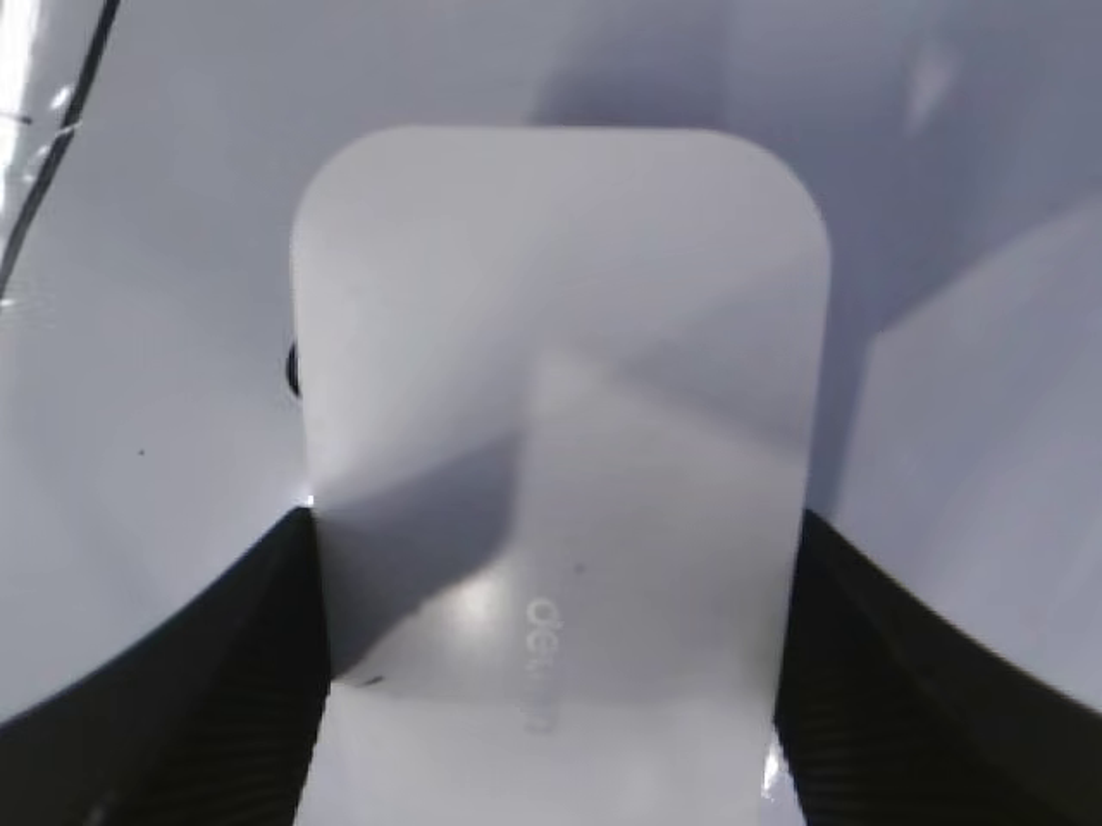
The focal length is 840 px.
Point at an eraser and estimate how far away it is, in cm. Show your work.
Pixel: (562, 343)
Edges: (309, 476), (804, 476)
Size in the image = 804 - 309 = 495 px
Physical size: about 6.0 cm
Depth = focal length * physical size / size in the image = 840 * 6.0 / 495 = 10.2 cm
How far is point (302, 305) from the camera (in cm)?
9.7
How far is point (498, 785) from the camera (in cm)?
11.8
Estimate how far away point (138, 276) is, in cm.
17.3
